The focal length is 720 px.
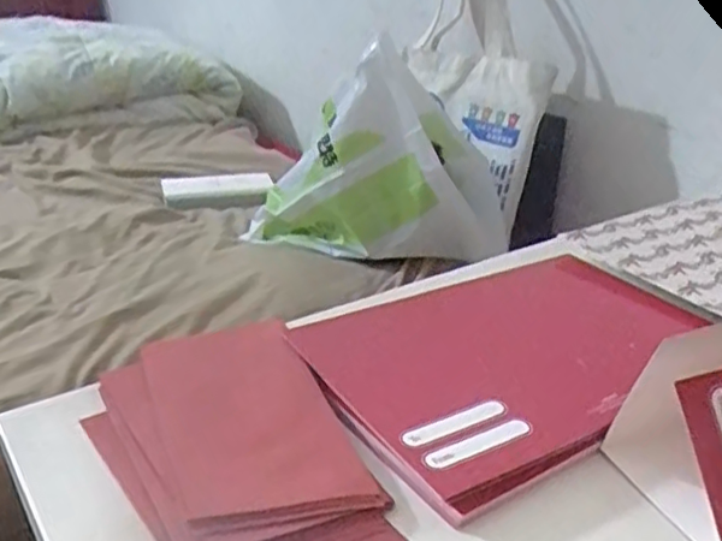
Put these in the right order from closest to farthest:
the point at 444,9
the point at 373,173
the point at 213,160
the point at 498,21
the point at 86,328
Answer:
the point at 86,328 < the point at 373,173 < the point at 498,21 < the point at 444,9 < the point at 213,160

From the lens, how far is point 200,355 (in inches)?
17.19

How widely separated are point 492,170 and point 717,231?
322mm

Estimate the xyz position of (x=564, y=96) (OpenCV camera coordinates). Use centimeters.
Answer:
(26.6, -22.7, 93.6)

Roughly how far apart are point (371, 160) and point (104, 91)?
776 millimetres

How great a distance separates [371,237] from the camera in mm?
864

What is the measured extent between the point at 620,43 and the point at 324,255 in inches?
17.86

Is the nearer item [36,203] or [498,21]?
[498,21]

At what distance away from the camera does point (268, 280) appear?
82.0 cm

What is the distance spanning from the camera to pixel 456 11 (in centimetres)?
103.4

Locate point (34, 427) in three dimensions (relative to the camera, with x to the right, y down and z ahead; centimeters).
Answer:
(-18.4, 8.8, 40.3)

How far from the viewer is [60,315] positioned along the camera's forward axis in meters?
0.77

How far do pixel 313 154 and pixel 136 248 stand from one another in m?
0.28

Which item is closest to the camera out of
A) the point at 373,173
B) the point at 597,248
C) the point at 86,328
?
the point at 597,248

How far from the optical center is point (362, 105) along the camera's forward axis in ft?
2.59

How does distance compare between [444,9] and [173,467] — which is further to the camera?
[444,9]

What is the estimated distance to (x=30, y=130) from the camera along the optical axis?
134.7 centimetres

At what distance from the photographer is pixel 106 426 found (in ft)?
1.31

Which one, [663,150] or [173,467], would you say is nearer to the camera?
[173,467]

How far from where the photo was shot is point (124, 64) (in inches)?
52.09

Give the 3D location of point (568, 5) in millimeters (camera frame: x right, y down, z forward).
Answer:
(267, -341, 922)

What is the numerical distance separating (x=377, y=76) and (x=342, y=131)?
0.252 feet

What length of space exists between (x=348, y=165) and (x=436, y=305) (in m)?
0.34
